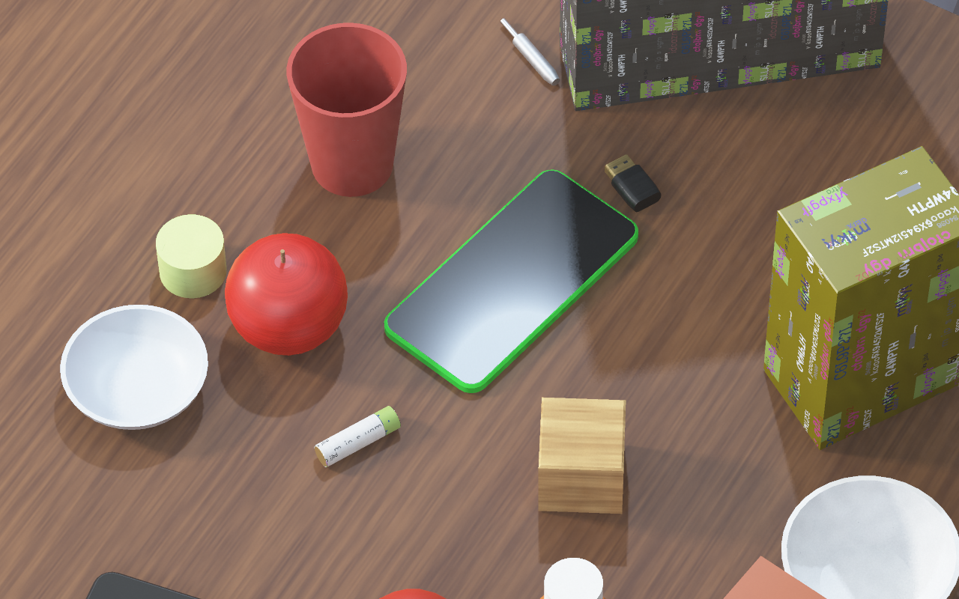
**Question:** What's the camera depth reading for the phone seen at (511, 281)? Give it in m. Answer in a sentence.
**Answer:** The camera is 2.32 m from the phone seen at (511, 281).

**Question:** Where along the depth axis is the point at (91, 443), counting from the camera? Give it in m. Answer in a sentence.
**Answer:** The depth is 2.27 m.

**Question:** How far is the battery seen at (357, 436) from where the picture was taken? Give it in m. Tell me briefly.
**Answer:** Somewhere near 2.25 m.

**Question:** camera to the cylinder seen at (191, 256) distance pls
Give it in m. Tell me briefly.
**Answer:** About 2.31 m from the camera.

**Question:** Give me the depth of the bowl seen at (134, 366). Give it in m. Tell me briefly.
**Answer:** Approximately 2.29 m.

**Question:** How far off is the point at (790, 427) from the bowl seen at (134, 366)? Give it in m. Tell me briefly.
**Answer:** Approximately 0.38 m.

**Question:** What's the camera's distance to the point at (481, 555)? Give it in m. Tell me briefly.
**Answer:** 2.22 m or so.

